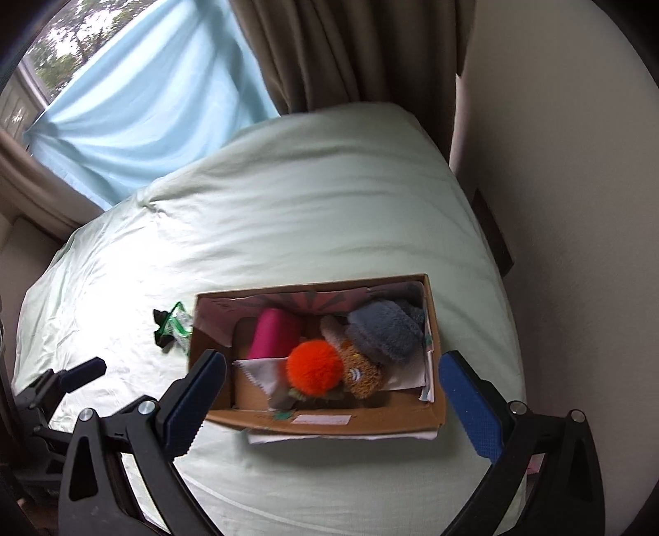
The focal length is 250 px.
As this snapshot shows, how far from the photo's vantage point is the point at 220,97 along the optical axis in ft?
2.206

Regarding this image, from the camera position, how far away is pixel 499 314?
0.309 m

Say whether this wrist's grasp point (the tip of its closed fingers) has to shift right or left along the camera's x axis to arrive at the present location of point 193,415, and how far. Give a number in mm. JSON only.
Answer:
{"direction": "left", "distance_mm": 53}

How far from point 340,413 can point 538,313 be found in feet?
1.570

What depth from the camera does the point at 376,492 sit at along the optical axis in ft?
0.838

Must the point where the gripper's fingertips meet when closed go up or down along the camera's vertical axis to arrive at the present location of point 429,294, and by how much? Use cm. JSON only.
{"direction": "up", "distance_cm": 2.4}

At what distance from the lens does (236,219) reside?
506mm

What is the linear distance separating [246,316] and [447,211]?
0.383 m

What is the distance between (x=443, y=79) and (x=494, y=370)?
2.324 ft

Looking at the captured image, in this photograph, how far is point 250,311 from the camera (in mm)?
364

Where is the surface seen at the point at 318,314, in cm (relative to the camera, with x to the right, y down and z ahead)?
(-1.7, 4.7, 36.7)

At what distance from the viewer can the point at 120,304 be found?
1.689 ft

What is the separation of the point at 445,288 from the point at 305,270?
226 mm

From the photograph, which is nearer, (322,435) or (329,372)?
(322,435)

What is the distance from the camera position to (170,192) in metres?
0.591

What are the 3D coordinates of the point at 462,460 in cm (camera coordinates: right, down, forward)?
(18.2, 24.5, 24.6)

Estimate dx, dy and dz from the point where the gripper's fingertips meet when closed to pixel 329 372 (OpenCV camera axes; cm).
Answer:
(-0.1, 7.1, 15.9)

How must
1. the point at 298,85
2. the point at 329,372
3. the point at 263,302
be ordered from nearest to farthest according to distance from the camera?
the point at 329,372 < the point at 263,302 < the point at 298,85

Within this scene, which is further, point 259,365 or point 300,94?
point 300,94

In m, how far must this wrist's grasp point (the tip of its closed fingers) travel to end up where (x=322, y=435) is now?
0.154

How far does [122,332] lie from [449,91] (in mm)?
1085

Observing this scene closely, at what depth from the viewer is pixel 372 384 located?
0.290 m

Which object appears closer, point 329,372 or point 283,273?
point 329,372

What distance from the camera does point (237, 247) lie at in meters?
0.477

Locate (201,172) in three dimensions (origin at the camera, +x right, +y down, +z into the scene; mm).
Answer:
(-343, -294, 568)

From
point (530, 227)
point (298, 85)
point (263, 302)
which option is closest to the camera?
point (263, 302)

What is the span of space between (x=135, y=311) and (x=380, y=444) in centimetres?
60.8
